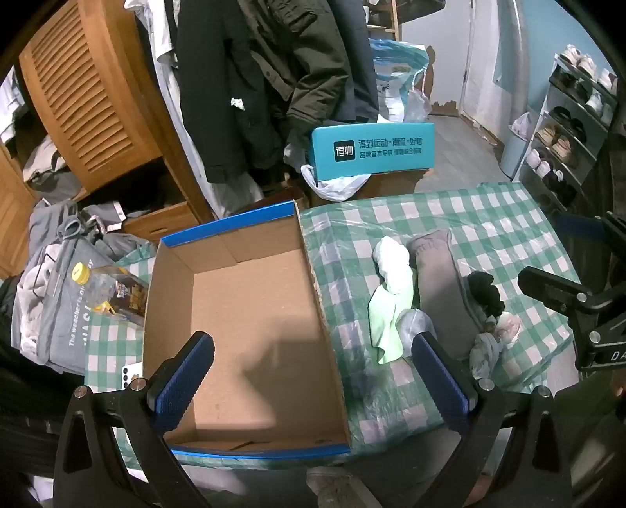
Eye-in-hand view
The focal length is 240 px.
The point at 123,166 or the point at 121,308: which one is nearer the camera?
The point at 121,308.
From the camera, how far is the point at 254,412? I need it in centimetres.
Roughly 28.0 cm.
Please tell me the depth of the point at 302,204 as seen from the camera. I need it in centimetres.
Roughly 78.1 cm.
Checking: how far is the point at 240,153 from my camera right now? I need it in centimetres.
Roughly 55.5 cm.
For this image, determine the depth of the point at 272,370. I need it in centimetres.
Roughly 31.3 cm.
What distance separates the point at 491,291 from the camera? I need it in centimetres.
Roughly 31.3 cm.
